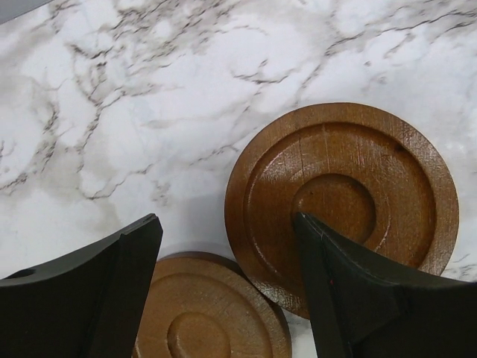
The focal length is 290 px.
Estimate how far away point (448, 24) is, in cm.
13.2
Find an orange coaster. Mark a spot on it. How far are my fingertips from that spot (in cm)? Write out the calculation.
Where the fingertips would meet: at (227, 219), depth ≈ 14.9 cm
Orange coaster: at (345, 163), depth ≈ 14.0 cm
Forward = object depth - fingertip depth = 14.0 - 14.9 = -0.9 cm
Right of the fingertips ≈ 5.7 cm
Down from the fingertips ≈ -2.8 cm
Total distance = sqrt(forward^2 + right^2 + down^2) = sqrt((-0.9)^2 + 5.7^2 + (-2.8)^2) = 6.4 cm
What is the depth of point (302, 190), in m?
0.149
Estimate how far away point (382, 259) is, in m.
0.086
